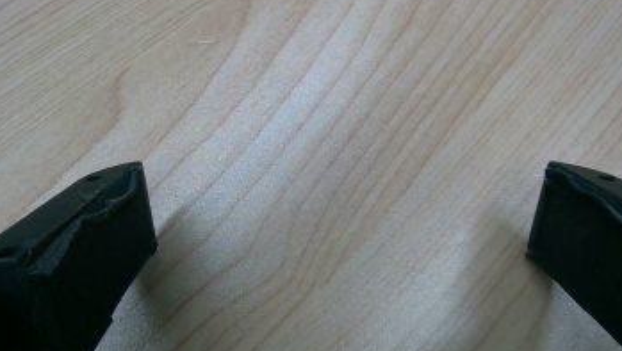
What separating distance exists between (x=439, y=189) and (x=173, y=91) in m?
0.081

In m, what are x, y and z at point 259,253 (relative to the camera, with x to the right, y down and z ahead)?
(-0.013, 0.020, 0.096)

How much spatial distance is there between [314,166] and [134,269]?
0.051 meters

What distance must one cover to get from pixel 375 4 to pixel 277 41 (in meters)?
0.035

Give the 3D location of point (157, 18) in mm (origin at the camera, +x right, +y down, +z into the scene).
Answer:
(-49, -51, 126)

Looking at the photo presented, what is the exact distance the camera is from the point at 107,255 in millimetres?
69

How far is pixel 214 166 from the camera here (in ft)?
0.346

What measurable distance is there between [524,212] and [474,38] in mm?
58

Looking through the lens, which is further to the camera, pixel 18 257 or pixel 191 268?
pixel 191 268

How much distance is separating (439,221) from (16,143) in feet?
0.386

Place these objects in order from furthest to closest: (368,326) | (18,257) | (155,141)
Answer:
(155,141) > (368,326) > (18,257)

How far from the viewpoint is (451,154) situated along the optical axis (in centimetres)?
10.6

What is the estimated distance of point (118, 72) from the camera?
0.387ft

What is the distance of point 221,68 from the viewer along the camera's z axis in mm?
118

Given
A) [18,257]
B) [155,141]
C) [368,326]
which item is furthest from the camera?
[155,141]

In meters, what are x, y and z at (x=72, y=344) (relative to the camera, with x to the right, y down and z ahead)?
(-0.037, 0.027, 0.060)

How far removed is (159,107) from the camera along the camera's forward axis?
11.3 centimetres

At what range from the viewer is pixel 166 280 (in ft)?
0.307

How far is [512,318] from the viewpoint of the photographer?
0.089 metres

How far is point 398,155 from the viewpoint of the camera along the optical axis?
106mm

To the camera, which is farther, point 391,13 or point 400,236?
point 391,13

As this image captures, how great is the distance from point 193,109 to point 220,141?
14mm

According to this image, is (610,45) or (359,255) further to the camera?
(610,45)
